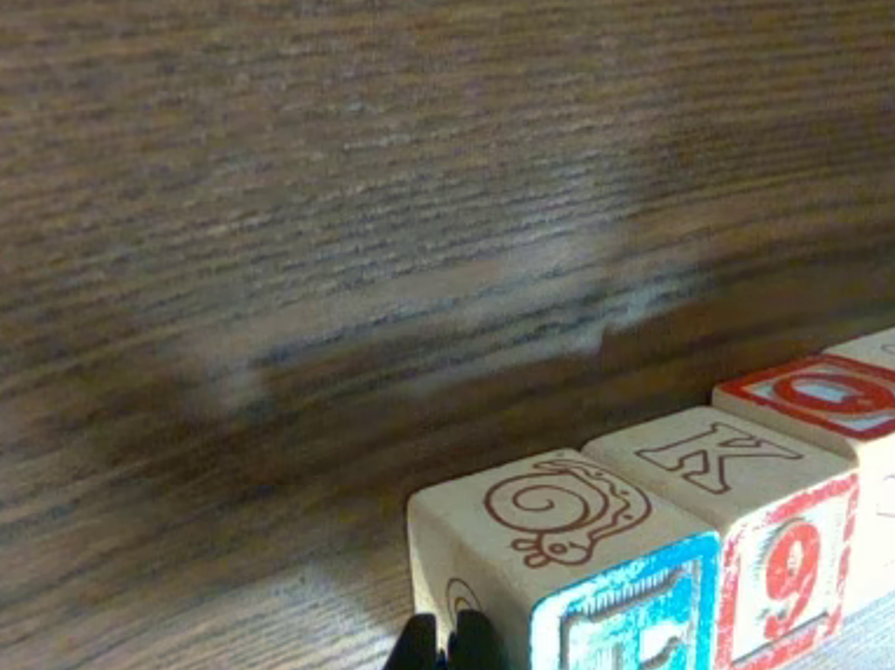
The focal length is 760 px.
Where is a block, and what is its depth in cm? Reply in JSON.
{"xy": [762, 486], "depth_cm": 10.8}
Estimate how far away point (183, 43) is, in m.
0.08
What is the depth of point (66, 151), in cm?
7.8
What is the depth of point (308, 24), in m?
0.09
